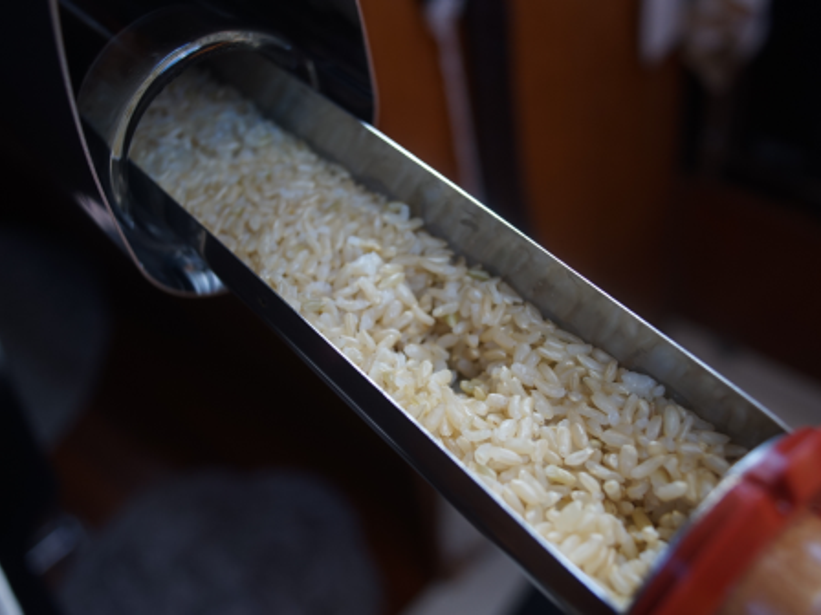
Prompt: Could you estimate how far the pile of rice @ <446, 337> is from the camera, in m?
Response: Seen from the camera, the pile of rice @ <446, 337> lies at a depth of 0.239 m.

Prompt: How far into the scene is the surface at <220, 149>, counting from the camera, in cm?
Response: Measured from the camera, the surface at <220, 149> is 27.3 cm away.

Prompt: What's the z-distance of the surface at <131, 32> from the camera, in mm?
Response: The depth of the surface at <131, 32> is 233 mm.

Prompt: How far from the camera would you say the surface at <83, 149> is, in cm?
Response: The camera is separated from the surface at <83, 149> by 22.6 cm.

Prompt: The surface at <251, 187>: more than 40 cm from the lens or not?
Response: No.

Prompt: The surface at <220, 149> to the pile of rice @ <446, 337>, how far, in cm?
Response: The segment joining the surface at <220, 149> and the pile of rice @ <446, 337> has a length of 9.1 cm.

